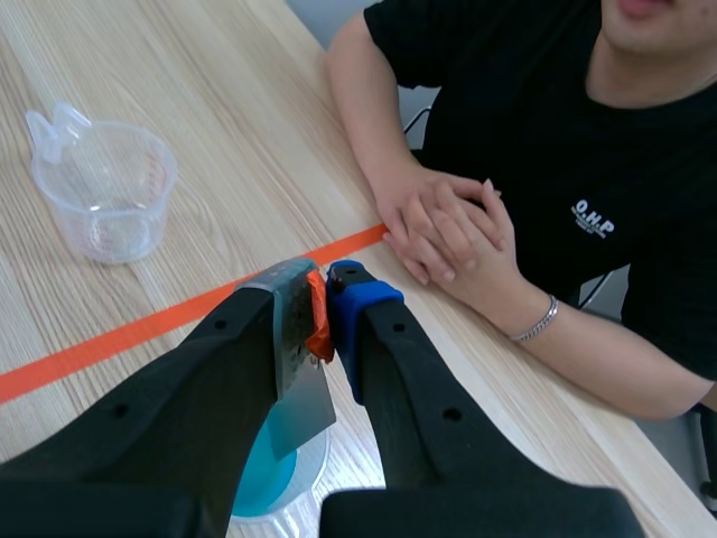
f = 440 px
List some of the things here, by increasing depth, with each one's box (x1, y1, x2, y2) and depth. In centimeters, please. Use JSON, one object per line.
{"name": "orange tape strip", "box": [0, 225, 387, 405], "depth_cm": 30.1}
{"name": "clear cup with blue liquid", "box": [232, 423, 329, 536], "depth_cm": 30.5}
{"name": "clear plastic measuring cup", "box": [26, 103, 176, 263], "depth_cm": 38.4}
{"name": "silver bracelet", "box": [511, 295, 558, 342], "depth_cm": 47.2}

